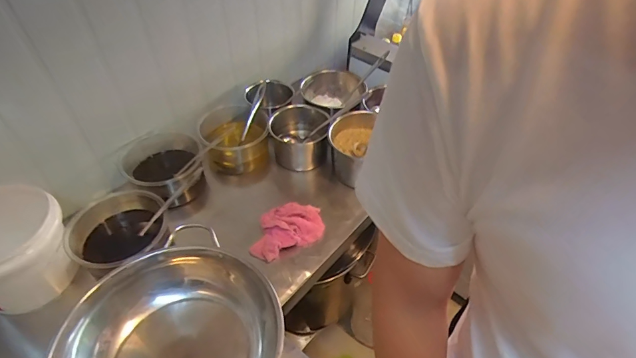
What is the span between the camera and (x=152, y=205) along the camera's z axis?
82.4 centimetres

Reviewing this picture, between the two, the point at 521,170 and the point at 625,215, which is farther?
the point at 521,170

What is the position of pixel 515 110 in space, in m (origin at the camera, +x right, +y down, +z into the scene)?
(0.106, -0.037, 0.201)

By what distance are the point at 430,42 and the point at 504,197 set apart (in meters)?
0.102

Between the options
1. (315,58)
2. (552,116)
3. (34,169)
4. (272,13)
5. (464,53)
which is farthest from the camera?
(315,58)

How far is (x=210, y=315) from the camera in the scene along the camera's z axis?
2.284 feet

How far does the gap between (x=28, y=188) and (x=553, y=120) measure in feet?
2.754

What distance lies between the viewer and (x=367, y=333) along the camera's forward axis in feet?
4.502

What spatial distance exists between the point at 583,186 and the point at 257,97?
891 millimetres

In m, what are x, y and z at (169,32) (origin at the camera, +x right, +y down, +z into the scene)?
(-0.266, -0.262, 0.671)

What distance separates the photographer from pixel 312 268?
0.762 meters

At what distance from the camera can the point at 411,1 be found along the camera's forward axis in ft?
5.083

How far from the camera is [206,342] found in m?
0.669

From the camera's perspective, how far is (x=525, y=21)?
0.634 feet

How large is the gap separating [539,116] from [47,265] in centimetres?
78.0

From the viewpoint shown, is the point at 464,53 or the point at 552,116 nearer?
the point at 552,116

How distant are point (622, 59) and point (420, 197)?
152 mm

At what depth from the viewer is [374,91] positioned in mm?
1025

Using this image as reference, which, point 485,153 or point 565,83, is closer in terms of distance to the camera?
point 565,83

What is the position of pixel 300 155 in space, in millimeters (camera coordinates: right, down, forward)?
(-44, -59, 931)

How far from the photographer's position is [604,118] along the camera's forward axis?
6.93 inches

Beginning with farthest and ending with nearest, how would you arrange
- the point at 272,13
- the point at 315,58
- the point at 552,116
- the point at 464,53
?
the point at 315,58 → the point at 272,13 → the point at 464,53 → the point at 552,116

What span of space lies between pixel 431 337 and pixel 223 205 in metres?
0.622
